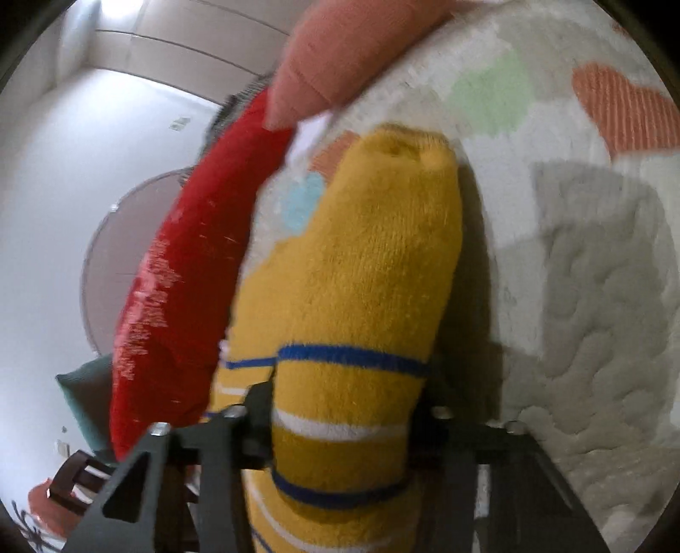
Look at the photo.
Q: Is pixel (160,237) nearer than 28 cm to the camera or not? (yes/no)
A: No.
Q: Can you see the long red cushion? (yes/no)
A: Yes.
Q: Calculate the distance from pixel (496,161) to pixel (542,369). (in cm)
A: 11.0
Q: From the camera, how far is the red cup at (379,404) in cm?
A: No red cup visible.
